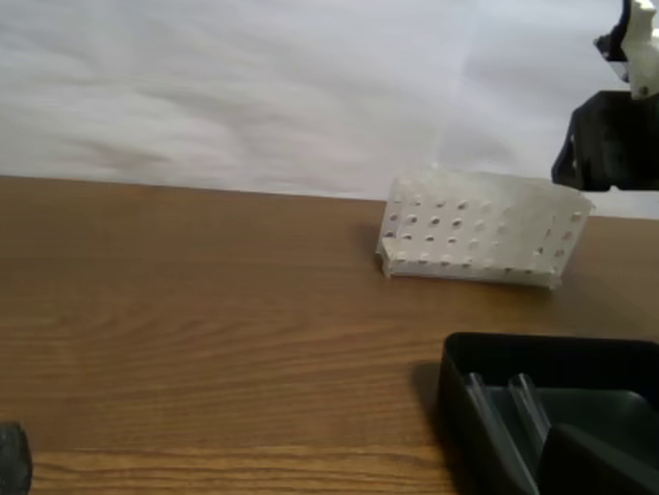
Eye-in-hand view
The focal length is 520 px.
From where the picture was taken, the spot at pixel x=268, y=271 is about 48.0 cm away.
The spot at pixel x=53, y=50 is at a depth of 51.8 cm.
The spot at pixel x=360, y=186 sits 65.8 cm from the camera.
From the viewpoint of this photo, the spot at pixel x=123, y=142 is 57.8 cm away.
The 3D distance between the spot at pixel x=360, y=186 and the spot at pixel x=268, y=271 comes to 22.4 cm.
